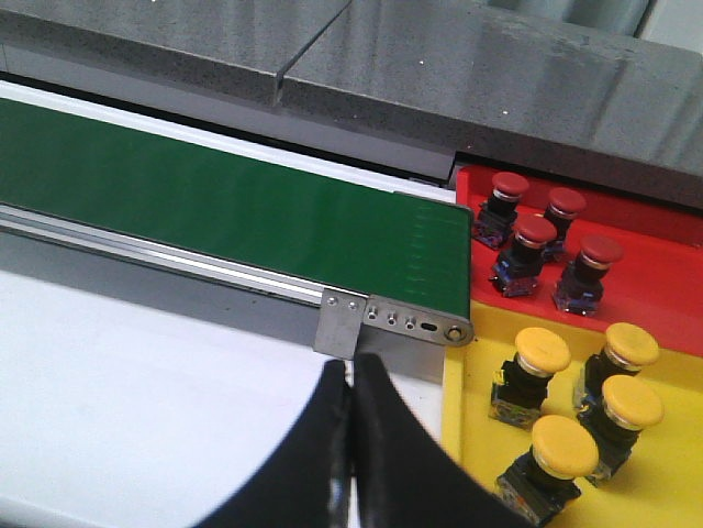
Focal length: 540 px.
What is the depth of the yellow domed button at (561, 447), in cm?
30.4
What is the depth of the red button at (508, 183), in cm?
54.0
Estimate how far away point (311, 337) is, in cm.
45.0
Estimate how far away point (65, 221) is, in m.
0.410
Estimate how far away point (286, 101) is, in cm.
64.6
